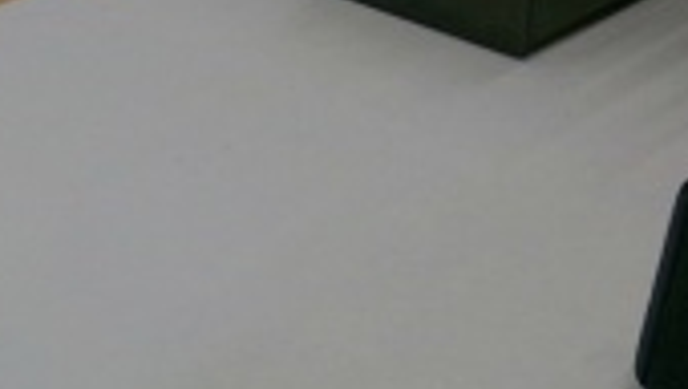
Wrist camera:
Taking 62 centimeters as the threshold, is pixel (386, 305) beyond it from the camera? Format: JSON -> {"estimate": false}
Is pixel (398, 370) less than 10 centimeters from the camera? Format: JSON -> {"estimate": false}
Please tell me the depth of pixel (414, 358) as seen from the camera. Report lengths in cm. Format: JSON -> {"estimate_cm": 25.3}
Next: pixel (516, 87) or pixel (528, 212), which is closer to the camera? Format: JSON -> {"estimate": "pixel (528, 212)"}
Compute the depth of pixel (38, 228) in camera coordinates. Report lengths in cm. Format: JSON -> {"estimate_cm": 30.4}
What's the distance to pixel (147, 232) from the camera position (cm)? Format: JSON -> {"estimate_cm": 30.0}
